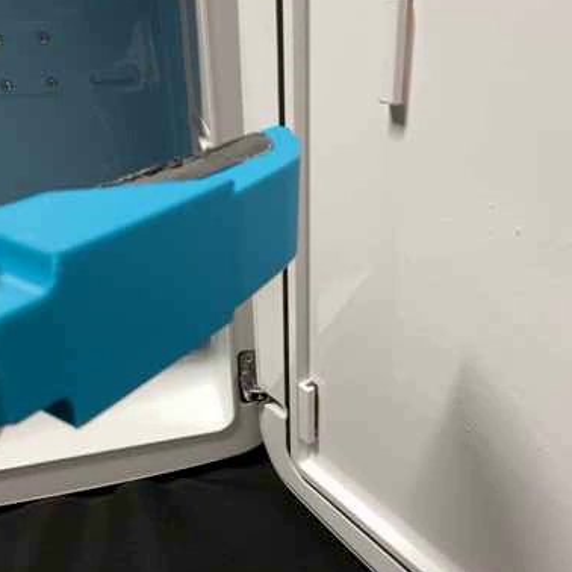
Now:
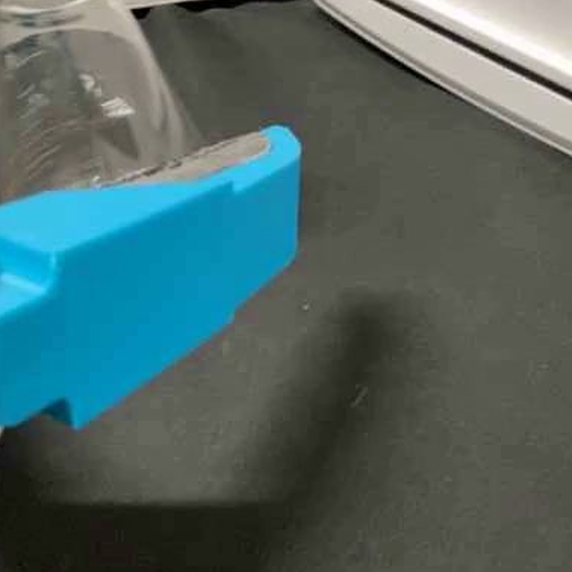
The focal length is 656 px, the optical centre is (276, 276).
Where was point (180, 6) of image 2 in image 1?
[146, 481]
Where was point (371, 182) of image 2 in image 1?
out of view
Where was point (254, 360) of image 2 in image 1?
out of view
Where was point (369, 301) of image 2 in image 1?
out of view
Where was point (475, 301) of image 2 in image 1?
out of view
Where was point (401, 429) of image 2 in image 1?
out of view
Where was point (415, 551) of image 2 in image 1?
out of view
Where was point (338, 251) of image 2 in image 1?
out of view
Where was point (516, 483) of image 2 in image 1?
out of view
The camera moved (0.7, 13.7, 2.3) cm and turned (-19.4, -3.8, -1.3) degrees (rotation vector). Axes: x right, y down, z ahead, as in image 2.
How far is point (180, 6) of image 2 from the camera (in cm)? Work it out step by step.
In image 1: (146, 481)
Lens distortion: small
Corrected for the turn = (146, 481) rotated by (19.4, 3.8, 1.3) degrees = (194, 249)
Disparity in y = 249 - 6 = 243 px
Pixels from centre = 249 - 276 = -27 px
Depth = (focal length * move down - pixels from centre * move ahead) / disparity = (656 * 13.7 - (-27) * 2.3) / 243 = (8987.2 - (-62.1)) / 243 = 9049.3 / 243 = 37.2 cm
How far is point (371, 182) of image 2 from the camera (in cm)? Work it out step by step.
In image 1: out of view, so can't triangulate
Estimated depth ~ 27.1 cm
